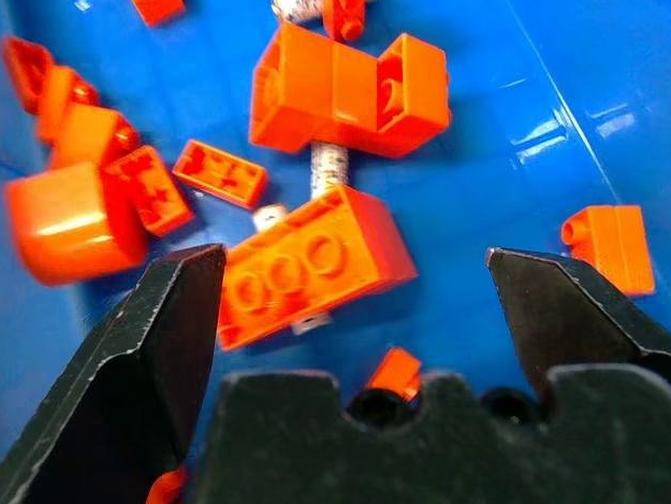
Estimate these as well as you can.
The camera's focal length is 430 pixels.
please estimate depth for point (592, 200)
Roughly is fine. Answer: roughly 16 cm
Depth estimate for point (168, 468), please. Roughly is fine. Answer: roughly 7 cm
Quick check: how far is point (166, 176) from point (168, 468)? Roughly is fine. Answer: roughly 11 cm
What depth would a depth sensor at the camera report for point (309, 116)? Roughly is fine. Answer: roughly 14 cm
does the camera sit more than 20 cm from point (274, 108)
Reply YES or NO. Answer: NO
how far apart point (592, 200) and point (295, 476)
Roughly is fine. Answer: roughly 16 cm
